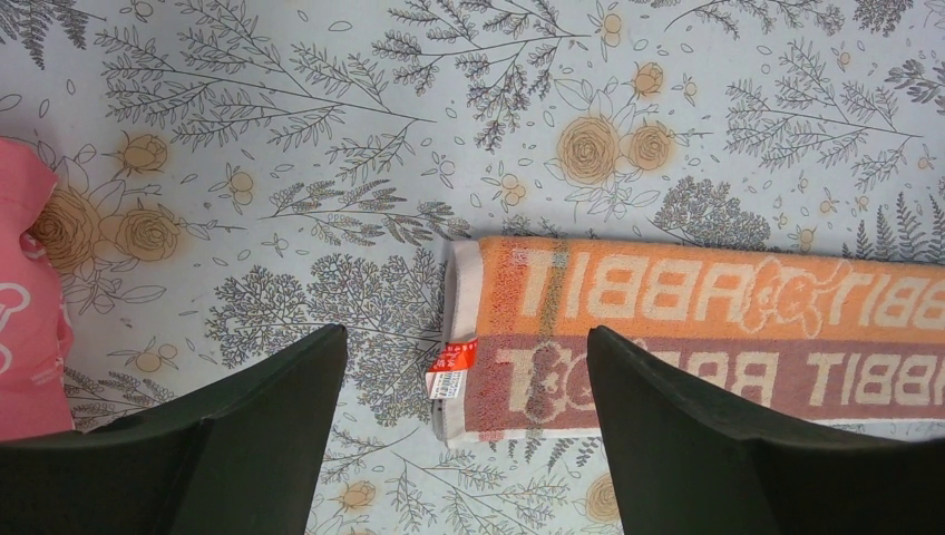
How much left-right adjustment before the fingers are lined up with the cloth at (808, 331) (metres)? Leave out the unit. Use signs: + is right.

0.240

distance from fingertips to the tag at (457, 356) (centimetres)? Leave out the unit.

11.9

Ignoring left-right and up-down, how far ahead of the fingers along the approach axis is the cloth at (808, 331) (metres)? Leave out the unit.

0.105

